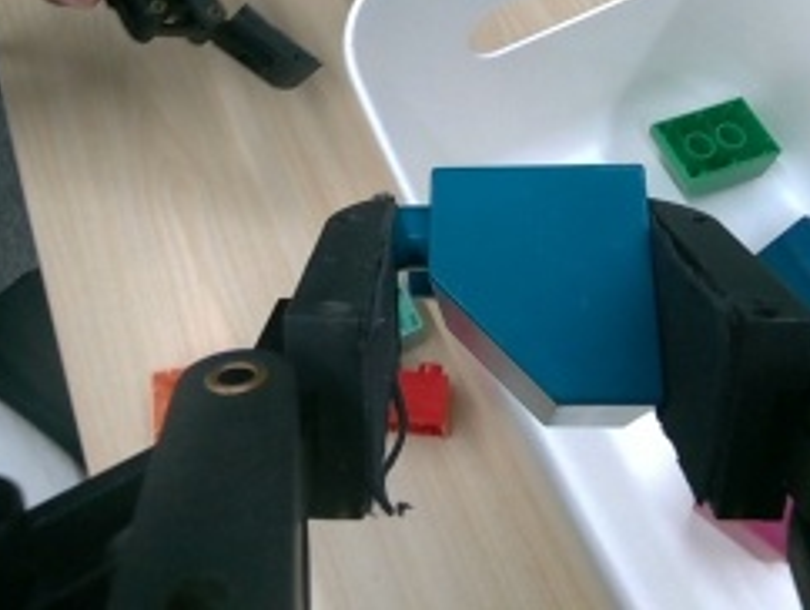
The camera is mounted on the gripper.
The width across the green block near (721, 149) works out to 0.044 metres.
